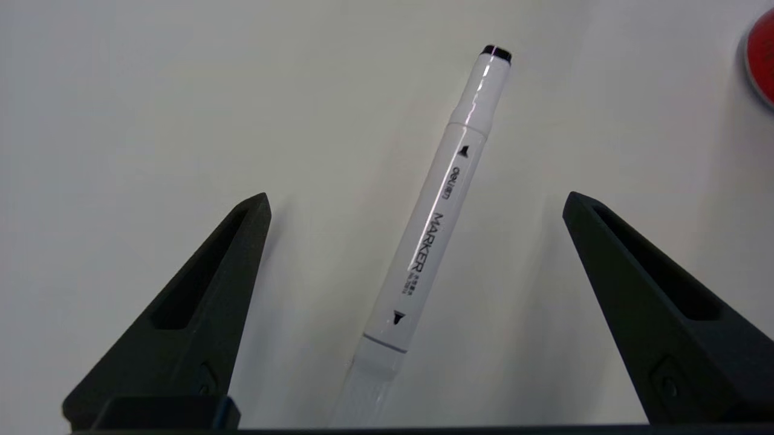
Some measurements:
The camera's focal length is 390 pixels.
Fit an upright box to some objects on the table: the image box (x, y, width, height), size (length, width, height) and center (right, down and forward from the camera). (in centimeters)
- white marker pen: [330, 45, 182, 382], [14.9, 1.7, 1.6], [1.5, 0.5, 14.4] cm

